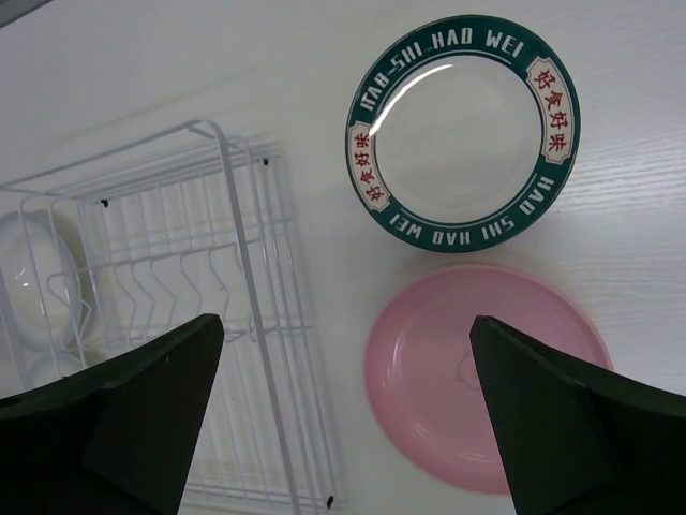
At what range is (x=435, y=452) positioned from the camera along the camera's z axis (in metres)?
0.39

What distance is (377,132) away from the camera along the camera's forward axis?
36.1 cm

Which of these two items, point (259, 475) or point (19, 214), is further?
point (19, 214)

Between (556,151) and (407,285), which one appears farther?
(407,285)

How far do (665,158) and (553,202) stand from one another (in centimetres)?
7.9

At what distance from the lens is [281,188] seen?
16.17 inches

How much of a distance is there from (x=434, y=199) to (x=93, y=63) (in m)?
0.42

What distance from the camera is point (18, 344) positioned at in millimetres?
569

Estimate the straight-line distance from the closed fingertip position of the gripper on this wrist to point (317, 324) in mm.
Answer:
275

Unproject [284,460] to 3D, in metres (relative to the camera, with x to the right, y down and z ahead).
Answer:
(-0.073, 0.219, 0.463)

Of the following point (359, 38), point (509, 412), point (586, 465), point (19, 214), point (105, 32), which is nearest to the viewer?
point (586, 465)

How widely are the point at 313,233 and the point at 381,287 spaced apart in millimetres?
83

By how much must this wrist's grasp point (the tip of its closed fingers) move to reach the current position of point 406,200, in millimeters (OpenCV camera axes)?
(51, -76, 216)

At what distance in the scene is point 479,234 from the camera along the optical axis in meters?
0.34

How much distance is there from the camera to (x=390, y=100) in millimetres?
352

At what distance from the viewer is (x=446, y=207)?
0.35 meters

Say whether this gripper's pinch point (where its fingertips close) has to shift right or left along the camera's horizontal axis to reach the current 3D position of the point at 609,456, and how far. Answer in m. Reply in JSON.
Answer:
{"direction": "right", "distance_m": 0.047}

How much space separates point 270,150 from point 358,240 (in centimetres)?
12.4

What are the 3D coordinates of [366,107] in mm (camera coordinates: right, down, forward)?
(13, -130, 354)

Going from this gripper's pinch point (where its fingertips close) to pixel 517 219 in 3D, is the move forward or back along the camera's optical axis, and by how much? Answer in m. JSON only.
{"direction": "forward", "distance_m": 0.176}

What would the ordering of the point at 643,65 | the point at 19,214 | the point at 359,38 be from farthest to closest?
the point at 19,214, the point at 359,38, the point at 643,65

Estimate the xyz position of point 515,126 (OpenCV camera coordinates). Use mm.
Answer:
(127, -106, 325)

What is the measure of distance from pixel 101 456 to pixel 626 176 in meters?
0.35

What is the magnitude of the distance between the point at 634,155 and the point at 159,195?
0.45 metres

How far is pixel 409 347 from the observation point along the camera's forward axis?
1.272 ft

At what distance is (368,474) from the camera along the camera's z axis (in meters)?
0.43

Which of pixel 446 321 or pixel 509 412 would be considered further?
pixel 446 321
